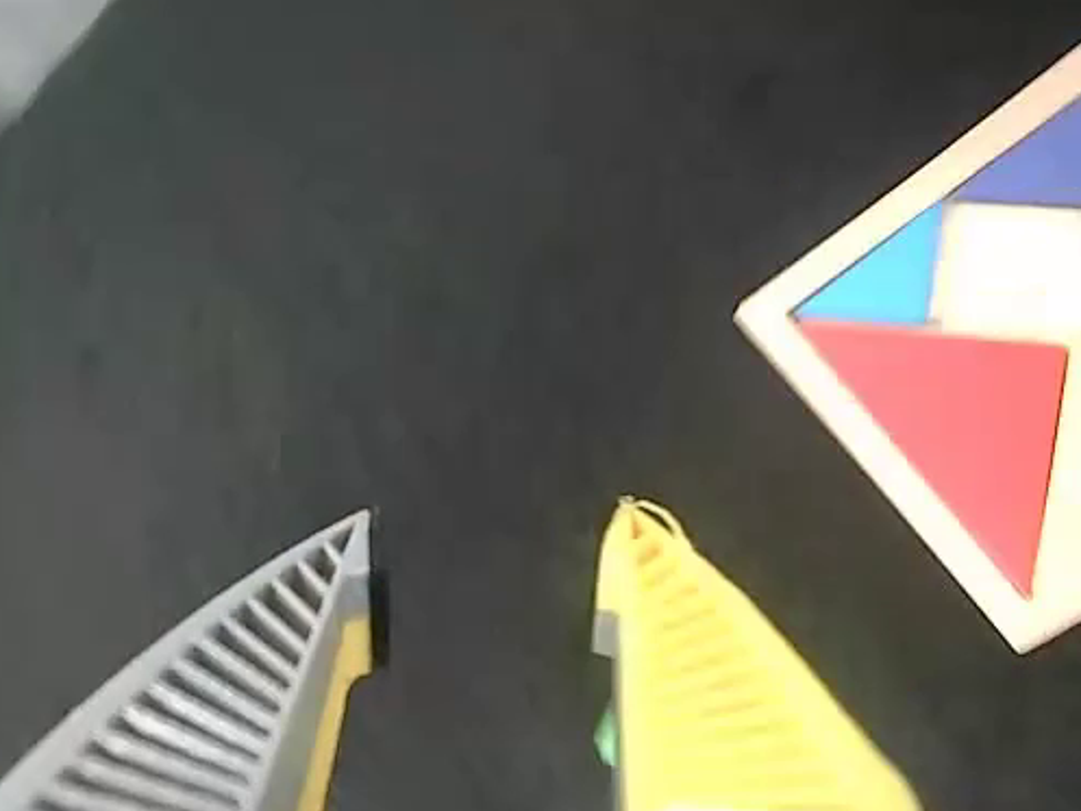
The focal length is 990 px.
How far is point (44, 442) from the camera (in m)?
0.419
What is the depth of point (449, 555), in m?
0.336
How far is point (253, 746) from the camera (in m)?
0.089
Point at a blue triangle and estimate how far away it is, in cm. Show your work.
Pixel: (886, 290)
Edges: (865, 257), (915, 323)
Size in the image = sqrt((915 - 865)^2 + (323 - 257)^2) = 83 px
True size ≈ 2.3 cm
Distance = focal length * true size / size in the image = 990 * 2.3 / 83 = 27.4 cm
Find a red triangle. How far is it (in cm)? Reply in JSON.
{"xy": [968, 405], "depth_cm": 26.8}
